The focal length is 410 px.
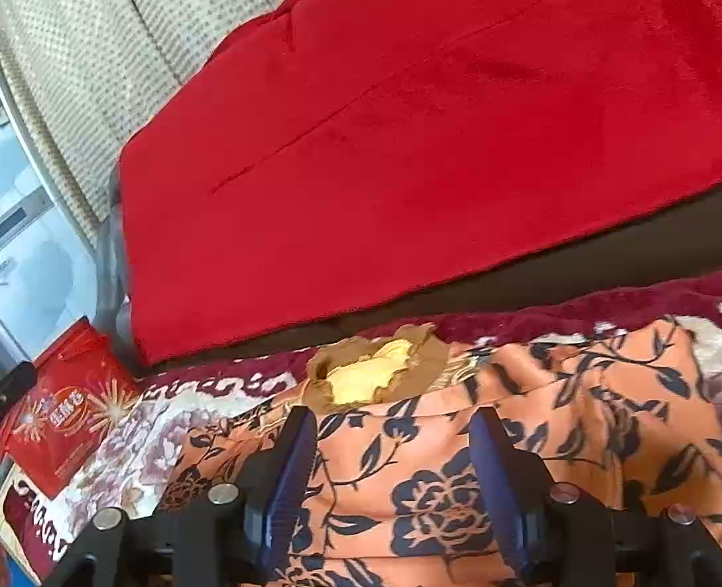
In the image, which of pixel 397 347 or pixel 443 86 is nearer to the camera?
pixel 397 347

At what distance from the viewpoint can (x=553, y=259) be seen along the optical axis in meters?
0.377

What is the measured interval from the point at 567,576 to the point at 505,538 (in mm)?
24

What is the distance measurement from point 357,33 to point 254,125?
0.225 metres

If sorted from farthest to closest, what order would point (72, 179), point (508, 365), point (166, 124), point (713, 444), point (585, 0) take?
1. point (72, 179)
2. point (166, 124)
3. point (585, 0)
4. point (508, 365)
5. point (713, 444)

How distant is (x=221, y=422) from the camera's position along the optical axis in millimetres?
452

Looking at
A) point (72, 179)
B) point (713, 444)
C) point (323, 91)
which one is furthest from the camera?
point (72, 179)

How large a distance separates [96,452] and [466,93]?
81.6cm

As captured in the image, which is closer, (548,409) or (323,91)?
(548,409)

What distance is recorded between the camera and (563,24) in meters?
0.328

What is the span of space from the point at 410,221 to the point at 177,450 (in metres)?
0.411

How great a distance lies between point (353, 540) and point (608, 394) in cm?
17.5

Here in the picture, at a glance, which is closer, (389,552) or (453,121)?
(389,552)

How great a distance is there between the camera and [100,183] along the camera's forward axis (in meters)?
1.150

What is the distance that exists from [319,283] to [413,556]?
40.5 cm

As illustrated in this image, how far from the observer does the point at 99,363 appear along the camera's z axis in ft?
2.207

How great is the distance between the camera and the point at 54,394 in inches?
22.82

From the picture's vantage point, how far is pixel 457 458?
23.0 centimetres

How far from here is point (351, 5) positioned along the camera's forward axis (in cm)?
48.2

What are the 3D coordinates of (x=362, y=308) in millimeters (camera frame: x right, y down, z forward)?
(2, 19, 517)

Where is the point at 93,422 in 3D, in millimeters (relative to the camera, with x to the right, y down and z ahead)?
(-519, 242, 627)

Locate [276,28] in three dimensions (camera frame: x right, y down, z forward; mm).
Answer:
(-153, -457, 585)

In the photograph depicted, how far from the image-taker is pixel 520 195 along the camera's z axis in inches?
15.37
